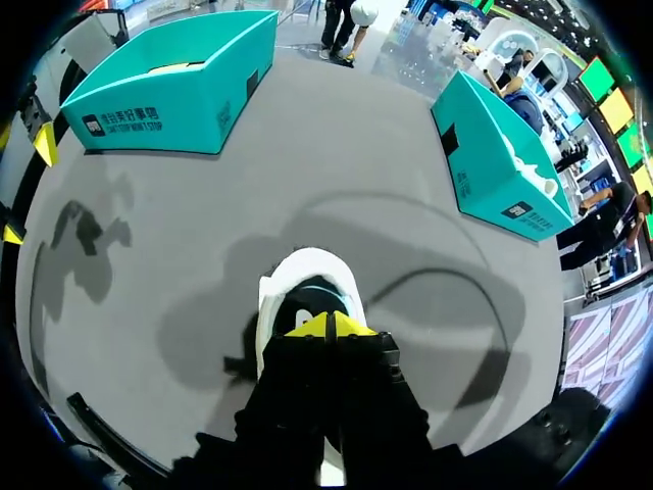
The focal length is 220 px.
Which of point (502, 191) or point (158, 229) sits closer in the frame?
point (158, 229)

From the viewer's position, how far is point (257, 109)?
1.004ft

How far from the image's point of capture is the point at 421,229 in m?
0.30

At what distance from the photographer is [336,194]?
0.926 ft

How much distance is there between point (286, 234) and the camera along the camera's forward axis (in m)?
0.25

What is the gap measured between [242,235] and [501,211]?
1.373 feet

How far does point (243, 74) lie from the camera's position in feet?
0.77

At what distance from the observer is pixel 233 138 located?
0.28 m

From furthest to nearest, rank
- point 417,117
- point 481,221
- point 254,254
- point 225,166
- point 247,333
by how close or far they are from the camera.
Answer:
point 417,117
point 481,221
point 225,166
point 254,254
point 247,333

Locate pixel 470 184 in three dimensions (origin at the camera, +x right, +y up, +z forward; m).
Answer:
(0.240, 0.087, 0.303)

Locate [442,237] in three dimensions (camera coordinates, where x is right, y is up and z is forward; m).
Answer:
(0.175, -0.002, 0.302)

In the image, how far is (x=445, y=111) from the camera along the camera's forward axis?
0.37 meters

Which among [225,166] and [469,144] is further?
[469,144]

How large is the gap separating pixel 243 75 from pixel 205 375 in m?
0.40

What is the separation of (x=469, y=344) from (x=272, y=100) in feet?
1.72

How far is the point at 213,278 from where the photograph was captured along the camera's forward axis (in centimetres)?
21.2

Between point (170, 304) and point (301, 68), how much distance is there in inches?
19.84

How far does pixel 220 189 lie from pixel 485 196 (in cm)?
38.7

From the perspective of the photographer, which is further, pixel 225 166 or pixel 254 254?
pixel 225 166

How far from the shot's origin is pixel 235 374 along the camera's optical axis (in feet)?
0.60

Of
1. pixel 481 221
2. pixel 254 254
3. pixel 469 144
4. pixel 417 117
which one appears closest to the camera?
pixel 254 254

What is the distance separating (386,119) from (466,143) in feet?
0.53

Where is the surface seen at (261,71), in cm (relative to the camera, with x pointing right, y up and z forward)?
(-13.1, 31.8, 31.7)
